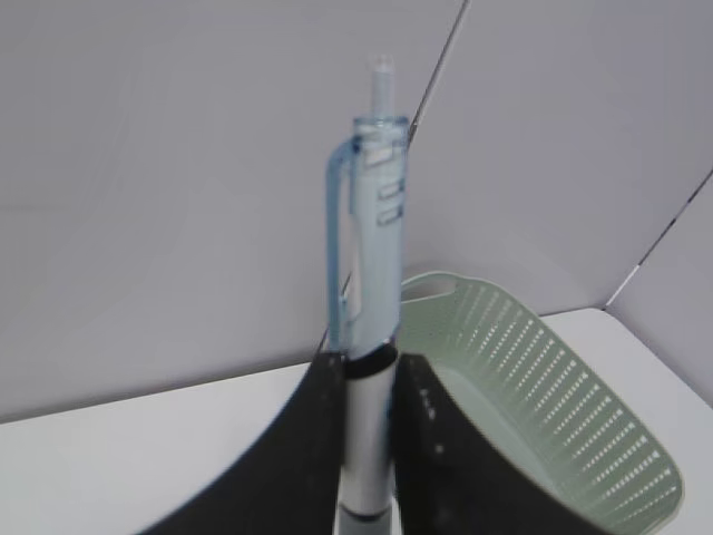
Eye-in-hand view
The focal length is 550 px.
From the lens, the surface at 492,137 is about 36.5 cm away.
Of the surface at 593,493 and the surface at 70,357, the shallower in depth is the surface at 70,357.
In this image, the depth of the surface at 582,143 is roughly 41.4 cm.
